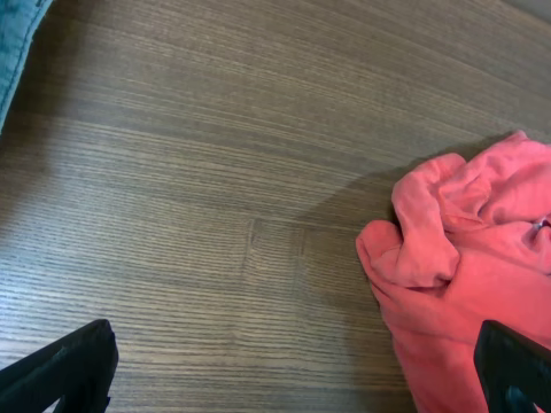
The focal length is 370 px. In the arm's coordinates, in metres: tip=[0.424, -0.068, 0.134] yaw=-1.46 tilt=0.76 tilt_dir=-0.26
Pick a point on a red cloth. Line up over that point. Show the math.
Red cloth: pixel (480, 256)
Going straight down, the gripper lands at: (217, 315)
Gap right in the picture ≈ 0.146 m
Gap up in the picture ≈ 0.037 m
Picture right, in the arm's axes = (cos(yaw), sin(yaw)) = (cos(-1.46), sin(-1.46)) = (0.111, -0.994)
Picture up, in the arm's axes = (-sin(yaw), cos(yaw)) = (0.994, 0.111)
Move = gap right × picture right + gap up × picture up = 0.146 × (0.111, -0.994) + 0.037 × (0.994, 0.111) = (0.053, -0.141) m
New position = tip + move = (0.424, -0.068) + (0.053, -0.141) = (0.477, -0.209) m
Distance to move = √(0.053² + (-0.141)²) = 0.151 m
Lined up already (within 0.02 m)? 0.151 ≥ 0.02, so no
